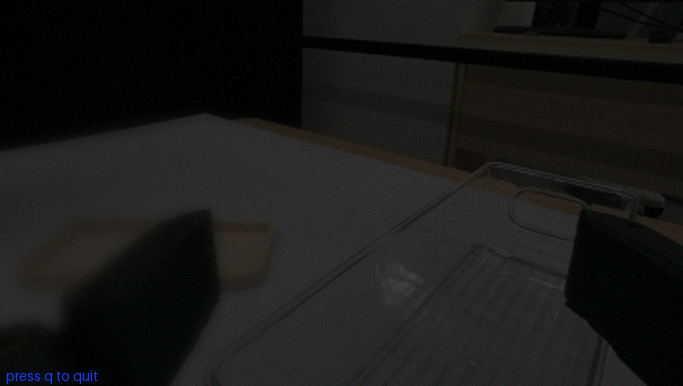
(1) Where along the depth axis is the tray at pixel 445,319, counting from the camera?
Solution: 24.0 centimeters
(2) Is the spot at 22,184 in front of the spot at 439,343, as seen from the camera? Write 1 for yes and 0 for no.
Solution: 0
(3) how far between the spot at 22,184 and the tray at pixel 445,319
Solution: 44.6 centimeters
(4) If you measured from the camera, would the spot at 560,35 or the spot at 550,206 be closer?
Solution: the spot at 550,206
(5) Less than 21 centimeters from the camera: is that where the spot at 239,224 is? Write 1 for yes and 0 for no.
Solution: 0
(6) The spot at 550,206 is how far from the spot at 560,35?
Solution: 127.2 centimeters
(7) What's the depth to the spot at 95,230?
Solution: 33.9 centimeters
